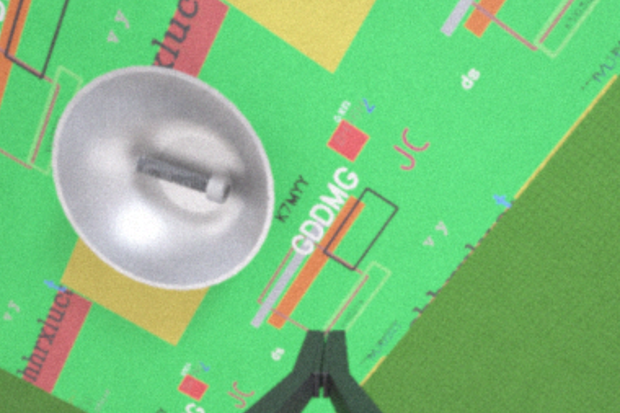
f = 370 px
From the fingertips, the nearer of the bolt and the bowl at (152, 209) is the bolt.
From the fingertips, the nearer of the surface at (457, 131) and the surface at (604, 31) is the surface at (457, 131).
